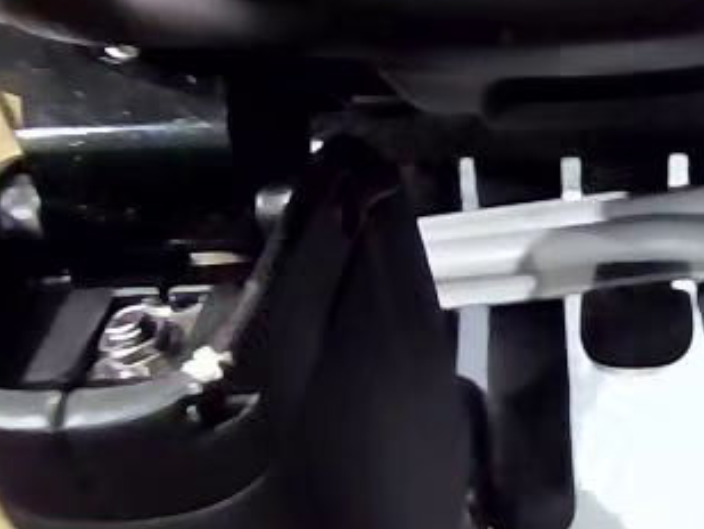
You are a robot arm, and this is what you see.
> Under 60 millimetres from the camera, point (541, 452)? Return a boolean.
False
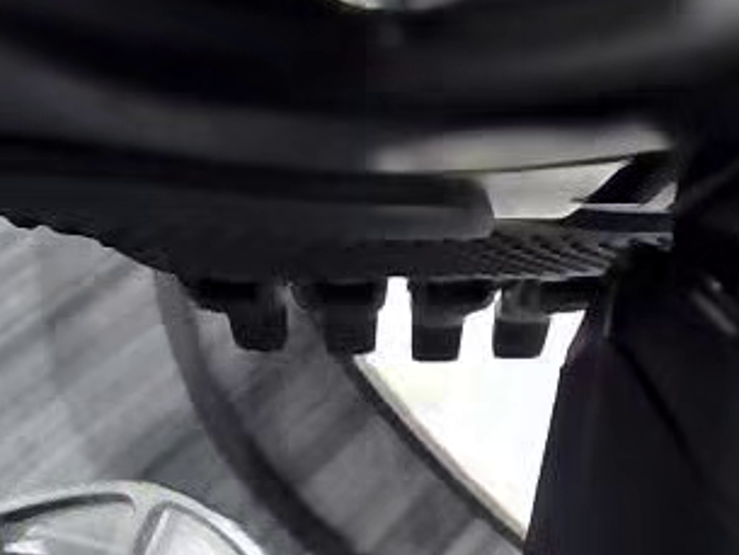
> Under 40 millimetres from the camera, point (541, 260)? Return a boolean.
False
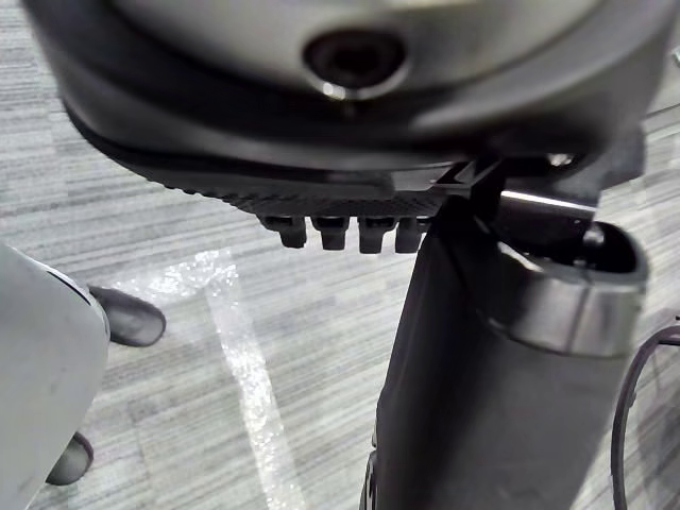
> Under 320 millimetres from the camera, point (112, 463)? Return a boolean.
False
